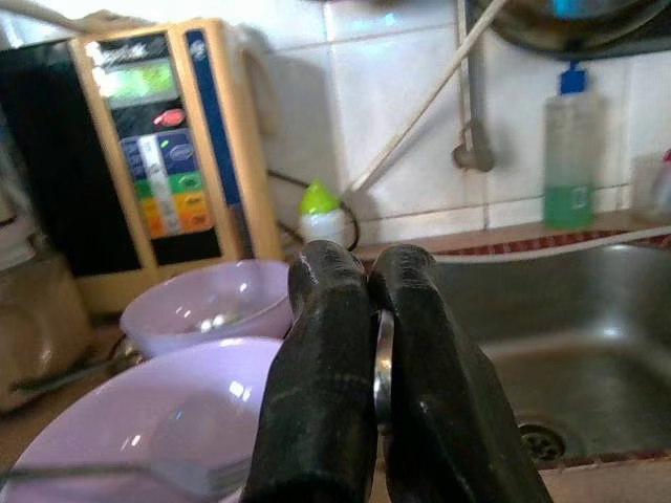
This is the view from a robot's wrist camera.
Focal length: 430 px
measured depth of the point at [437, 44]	53.2 cm.
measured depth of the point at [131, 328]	32.2 cm.
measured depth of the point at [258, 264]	40.8 cm.
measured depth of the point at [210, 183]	41.2 cm.
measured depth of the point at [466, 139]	52.0 cm.
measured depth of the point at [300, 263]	10.0 cm.
